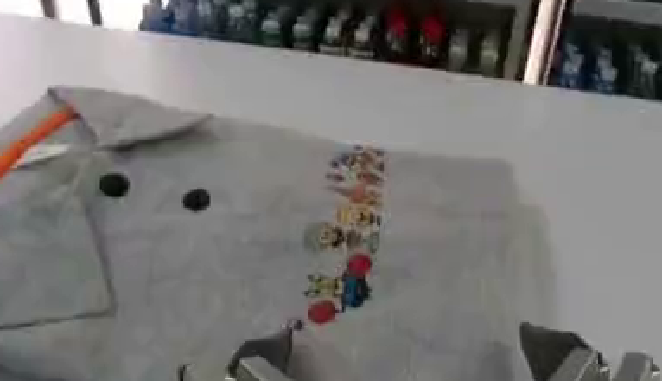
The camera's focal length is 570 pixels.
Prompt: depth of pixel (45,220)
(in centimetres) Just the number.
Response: 26.7

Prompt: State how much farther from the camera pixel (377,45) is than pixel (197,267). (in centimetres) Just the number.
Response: 106.8

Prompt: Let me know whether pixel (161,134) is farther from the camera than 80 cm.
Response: no

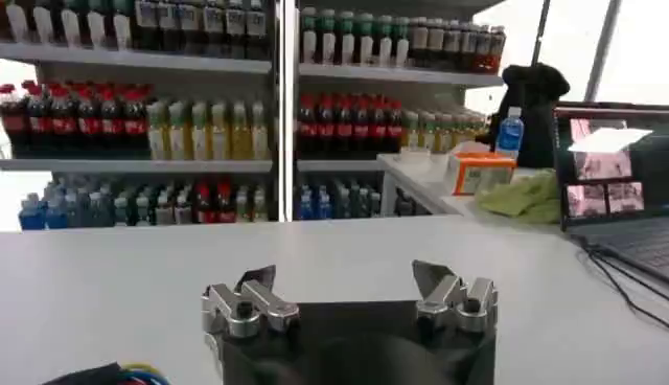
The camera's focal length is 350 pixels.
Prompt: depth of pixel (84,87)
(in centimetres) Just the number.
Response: 125.9

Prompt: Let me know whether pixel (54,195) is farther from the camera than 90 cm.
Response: yes

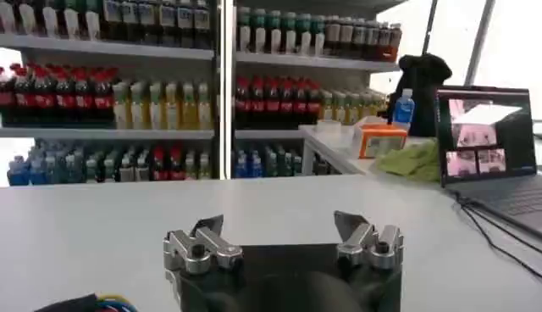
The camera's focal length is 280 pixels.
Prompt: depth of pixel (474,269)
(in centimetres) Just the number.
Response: 39.1

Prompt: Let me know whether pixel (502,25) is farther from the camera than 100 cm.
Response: yes

